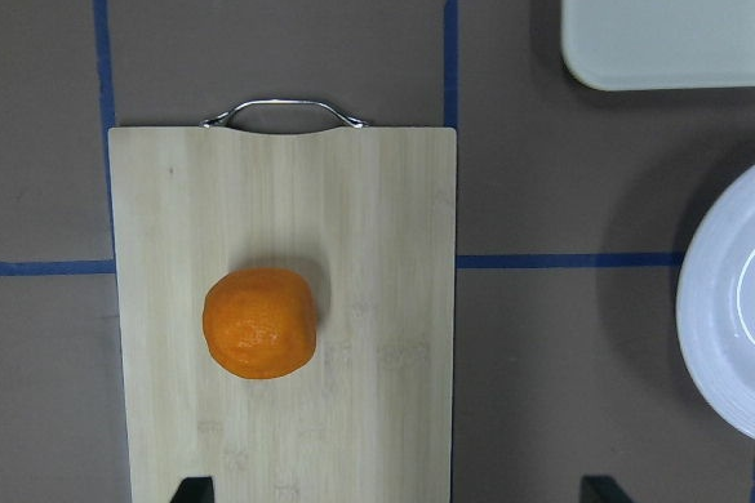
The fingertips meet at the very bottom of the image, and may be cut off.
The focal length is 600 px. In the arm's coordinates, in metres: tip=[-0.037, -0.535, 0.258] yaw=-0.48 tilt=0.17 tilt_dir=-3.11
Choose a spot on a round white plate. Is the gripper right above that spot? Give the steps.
Round white plate: pixel (716, 288)
Spot straight below the gripper: (419, 296)
Error right in the picture ≈ 0.183 m
Error up in the picture ≈ 0.010 m
Picture right, in the arm's axes = (cos(yaw), sin(yaw)) = (cos(-0.48), sin(-0.48)) = (0.887, -0.462)
Picture up, in the arm's axes = (-sin(yaw), cos(yaw)) = (0.462, 0.887)
Move = error right * picture right + error up * picture up = 0.183 * (0.887, -0.462) + 0.010 * (0.462, 0.887) = (0.167, -0.076) m
New position = tip + move = (-0.037, -0.535) + (0.167, -0.076) = (0.130, -0.611) m
Length of the move = sqrt(0.167^2 + (-0.076)^2) = 0.183 m
Lined up (within 0.02 m)? 0.183 >= 0.02, so no
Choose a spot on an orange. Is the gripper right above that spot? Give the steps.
Orange: pixel (260, 308)
Spot straight below the gripper: (419, 296)
Error right in the picture ≈ -0.088 m
Error up in the picture ≈ 0.006 m (measured parallel to the ground, though from here the point appears below the landing spot)
Picture right, in the arm's axes = (cos(yaw), sin(yaw)) = (cos(-0.48), sin(-0.48)) = (0.887, -0.462)
Picture up, in the arm's axes = (-sin(yaw), cos(yaw)) = (0.462, 0.887)
Move = error right * picture right + error up * picture up = -0.088 * (0.887, -0.462) + 0.006 * (0.462, 0.887) = (-0.075, 0.046) m
New position = tip + move = (-0.037, -0.535) + (-0.075, 0.046) = (-0.112, -0.489) m
Length of the move = sqrt((-0.075)^2 + 0.046^2) = 0.088 m
Lined up (within 0.02 m)? 0.088 >= 0.02, so no
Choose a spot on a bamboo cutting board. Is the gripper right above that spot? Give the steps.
Bamboo cutting board: pixel (325, 457)
Spot straight below the gripper: (419, 296)
Error right in the picture ≈ -0.063 m
Error up in the picture ≈ -0.115 m
Picture right, in the arm's axes = (cos(yaw), sin(yaw)) = (cos(-0.48), sin(-0.48)) = (0.887, -0.462)
Picture up, in the arm's axes = (-sin(yaw), cos(yaw)) = (0.462, 0.887)
Move = error right * picture right + error up * picture up = -0.063 * (0.887, -0.462) + (-0.115) * (0.462, 0.887) = (-0.109, -0.073) m
New position = tip + move = (-0.037, -0.535) + (-0.109, -0.073) = (-0.146, -0.608) m
Length of the move = sqrt((-0.109)^2 + (-0.073)^2) = 0.131 m
Lined up (within 0.02 m)? 0.131 >= 0.02, so no
